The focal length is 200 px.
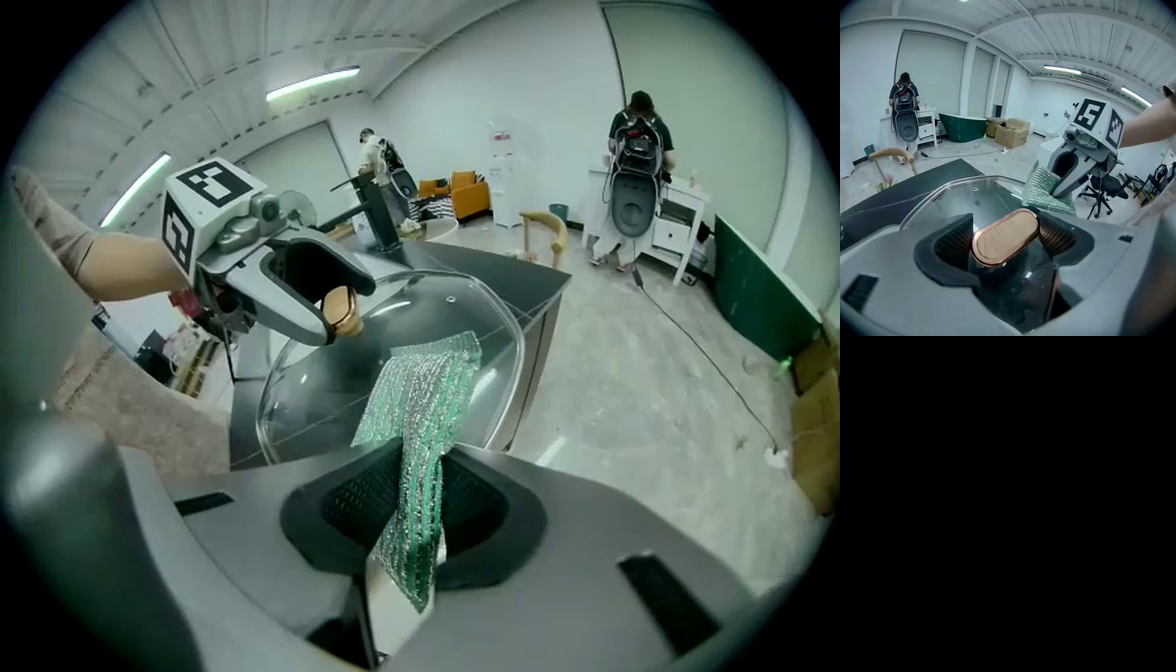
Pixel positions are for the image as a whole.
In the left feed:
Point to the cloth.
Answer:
(422,407)

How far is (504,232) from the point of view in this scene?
85.03 inches

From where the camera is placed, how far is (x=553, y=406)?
78.3 centimetres

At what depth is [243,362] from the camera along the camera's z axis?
0.313 m

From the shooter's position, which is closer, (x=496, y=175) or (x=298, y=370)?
(x=298, y=370)

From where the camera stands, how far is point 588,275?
1.280m

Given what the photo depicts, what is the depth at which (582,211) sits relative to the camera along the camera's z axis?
1628 mm

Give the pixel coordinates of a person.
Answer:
(639,145)

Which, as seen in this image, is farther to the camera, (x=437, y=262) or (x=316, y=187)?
(x=316, y=187)

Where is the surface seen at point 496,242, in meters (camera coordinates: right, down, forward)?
(0.857, -1.143, 2.019)

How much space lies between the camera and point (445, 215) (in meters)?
2.617

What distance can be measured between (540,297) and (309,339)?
0.772 feet

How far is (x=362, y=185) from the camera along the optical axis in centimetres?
34.2

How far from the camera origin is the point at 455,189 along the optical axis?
2291mm

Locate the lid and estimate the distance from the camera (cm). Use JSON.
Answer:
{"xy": [492, 335], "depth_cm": 18.3}

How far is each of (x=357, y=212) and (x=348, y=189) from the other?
4337mm

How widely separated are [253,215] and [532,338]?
0.323m

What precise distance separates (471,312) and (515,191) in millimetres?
2750

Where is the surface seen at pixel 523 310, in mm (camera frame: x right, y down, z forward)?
(111, -35, 197)

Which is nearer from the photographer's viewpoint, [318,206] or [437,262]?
[437,262]
